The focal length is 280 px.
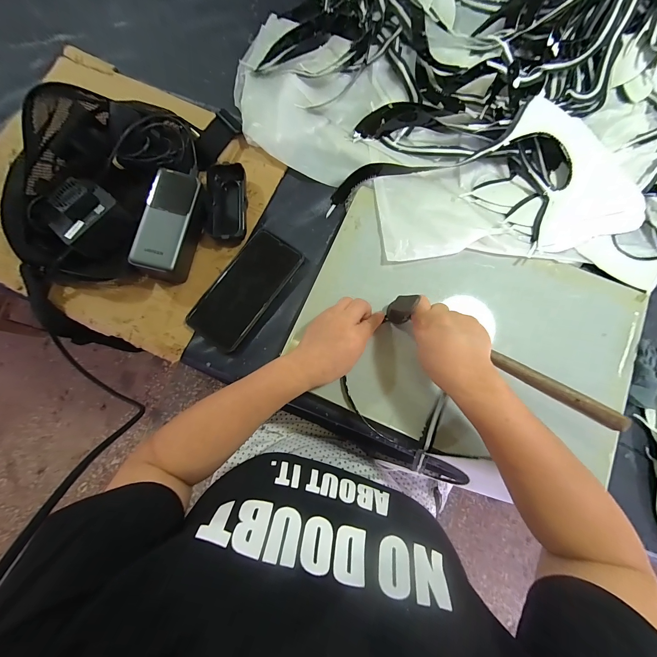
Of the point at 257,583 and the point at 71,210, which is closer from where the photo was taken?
the point at 257,583

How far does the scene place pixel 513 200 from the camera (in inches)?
15.39

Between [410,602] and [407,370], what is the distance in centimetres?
20.8

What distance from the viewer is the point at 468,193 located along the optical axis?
393mm

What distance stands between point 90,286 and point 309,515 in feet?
1.31

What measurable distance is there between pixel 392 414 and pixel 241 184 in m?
0.37

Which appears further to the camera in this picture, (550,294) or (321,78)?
(321,78)

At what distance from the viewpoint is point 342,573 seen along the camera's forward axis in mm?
202

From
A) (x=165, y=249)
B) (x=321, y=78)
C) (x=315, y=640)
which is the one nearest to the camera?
(x=315, y=640)

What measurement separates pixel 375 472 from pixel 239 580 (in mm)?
265

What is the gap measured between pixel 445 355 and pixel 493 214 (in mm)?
240

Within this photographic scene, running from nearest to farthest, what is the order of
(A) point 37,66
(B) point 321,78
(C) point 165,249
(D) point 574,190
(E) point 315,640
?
(E) point 315,640, (C) point 165,249, (D) point 574,190, (B) point 321,78, (A) point 37,66

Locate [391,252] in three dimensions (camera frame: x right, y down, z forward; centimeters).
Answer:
(8.0, -9.7, 36.2)

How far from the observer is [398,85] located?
1.433 ft

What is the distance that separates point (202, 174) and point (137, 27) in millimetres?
345

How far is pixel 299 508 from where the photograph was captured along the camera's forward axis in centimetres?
23.3

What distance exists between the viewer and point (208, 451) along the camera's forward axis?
10.79 inches

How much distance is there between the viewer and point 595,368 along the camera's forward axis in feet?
1.14

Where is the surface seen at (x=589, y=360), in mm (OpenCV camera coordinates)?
(321, 39, 348)

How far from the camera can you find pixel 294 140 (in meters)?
0.41

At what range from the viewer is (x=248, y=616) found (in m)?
0.16

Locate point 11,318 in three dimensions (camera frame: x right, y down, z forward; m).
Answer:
(-1.201, -0.040, 1.073)
